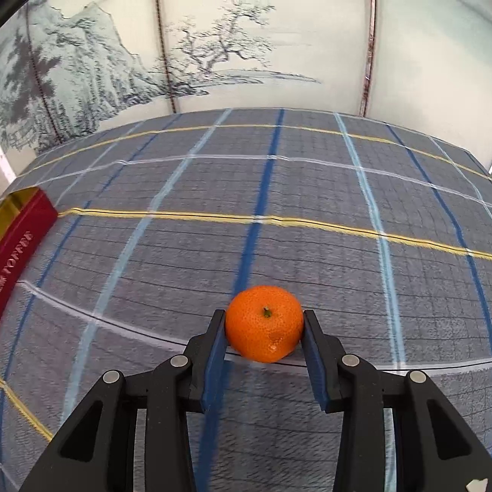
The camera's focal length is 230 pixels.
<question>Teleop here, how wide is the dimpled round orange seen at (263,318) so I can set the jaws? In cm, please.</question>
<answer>3.5</answer>
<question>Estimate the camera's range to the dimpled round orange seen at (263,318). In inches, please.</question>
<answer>3.8</answer>
